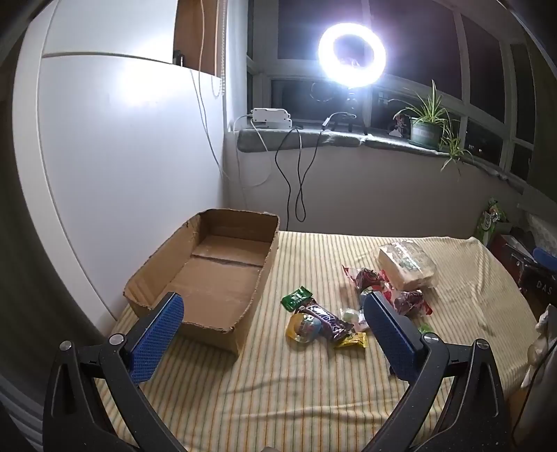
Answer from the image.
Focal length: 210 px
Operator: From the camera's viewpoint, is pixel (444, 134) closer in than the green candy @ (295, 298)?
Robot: No.
